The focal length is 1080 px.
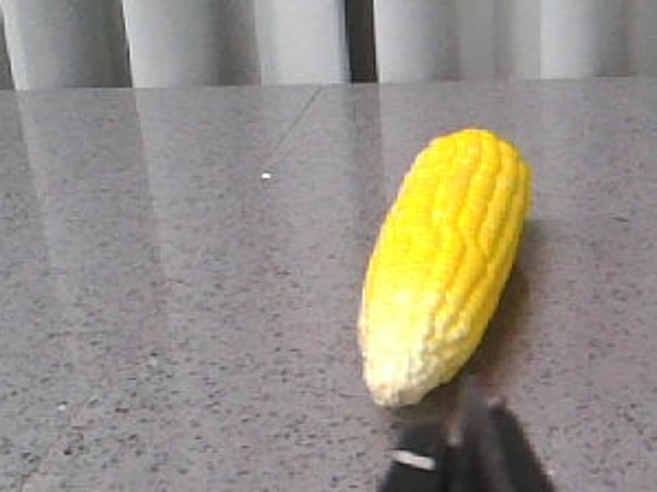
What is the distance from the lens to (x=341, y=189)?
0.54m

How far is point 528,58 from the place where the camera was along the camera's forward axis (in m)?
0.73

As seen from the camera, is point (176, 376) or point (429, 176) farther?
point (429, 176)

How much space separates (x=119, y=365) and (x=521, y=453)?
296 mm

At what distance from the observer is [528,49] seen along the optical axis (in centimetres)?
73.2

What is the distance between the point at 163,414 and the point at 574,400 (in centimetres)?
12.9

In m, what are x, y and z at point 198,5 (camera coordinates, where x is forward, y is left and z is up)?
(0.788, 0.093, 0.173)

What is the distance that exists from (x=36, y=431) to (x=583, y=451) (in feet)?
0.55

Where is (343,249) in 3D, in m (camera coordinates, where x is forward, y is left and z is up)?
(0.467, -0.007, -0.001)

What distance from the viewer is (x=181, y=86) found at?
2.641ft

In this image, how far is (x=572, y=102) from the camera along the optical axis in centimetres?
67.0

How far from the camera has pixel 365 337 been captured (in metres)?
0.33

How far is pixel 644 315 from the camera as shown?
1.256ft

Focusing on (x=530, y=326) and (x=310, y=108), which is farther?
(x=310, y=108)

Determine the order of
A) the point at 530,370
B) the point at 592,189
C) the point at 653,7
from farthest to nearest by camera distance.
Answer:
the point at 653,7 → the point at 592,189 → the point at 530,370

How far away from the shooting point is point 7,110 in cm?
74.7

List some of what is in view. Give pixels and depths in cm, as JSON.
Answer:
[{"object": "corn", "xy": [447, 260], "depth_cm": 34.7}]

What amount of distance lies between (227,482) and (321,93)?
1.497 ft
